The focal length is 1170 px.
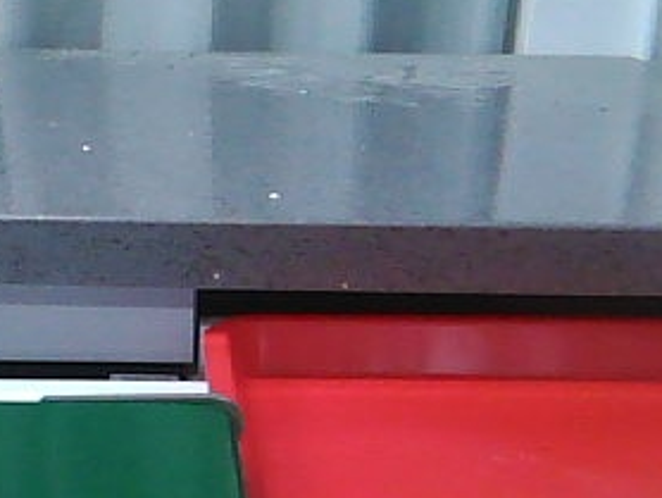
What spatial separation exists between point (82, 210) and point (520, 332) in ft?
0.805

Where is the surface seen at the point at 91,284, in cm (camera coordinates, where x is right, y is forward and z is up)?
(-12.6, 61.0, -1.8)

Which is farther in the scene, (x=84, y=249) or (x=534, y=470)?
(x=84, y=249)

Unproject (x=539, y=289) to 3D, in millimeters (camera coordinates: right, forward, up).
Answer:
(108, 640, -22)

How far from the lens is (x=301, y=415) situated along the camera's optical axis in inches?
23.69

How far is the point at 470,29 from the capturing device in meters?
1.258

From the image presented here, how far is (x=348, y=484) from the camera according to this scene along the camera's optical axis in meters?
0.537

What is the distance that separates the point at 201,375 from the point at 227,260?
8.1cm

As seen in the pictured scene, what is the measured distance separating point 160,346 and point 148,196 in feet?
0.275

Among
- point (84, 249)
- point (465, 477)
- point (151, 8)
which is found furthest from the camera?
point (151, 8)

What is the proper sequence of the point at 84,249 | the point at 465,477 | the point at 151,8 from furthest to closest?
the point at 151,8, the point at 84,249, the point at 465,477

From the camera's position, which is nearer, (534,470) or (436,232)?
(534,470)

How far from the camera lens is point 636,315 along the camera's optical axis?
669 mm

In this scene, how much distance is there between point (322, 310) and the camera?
65.0 centimetres

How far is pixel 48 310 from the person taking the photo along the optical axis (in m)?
0.627

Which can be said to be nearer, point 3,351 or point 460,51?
point 3,351

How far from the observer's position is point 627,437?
0.605 meters

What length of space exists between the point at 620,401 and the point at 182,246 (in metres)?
0.246

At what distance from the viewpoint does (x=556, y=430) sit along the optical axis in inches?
23.85

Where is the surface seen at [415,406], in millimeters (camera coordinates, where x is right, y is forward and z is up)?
(44, 623, -83)

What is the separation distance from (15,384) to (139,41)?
26.83 inches

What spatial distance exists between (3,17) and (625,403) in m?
0.788

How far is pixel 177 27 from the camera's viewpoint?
1.227 m
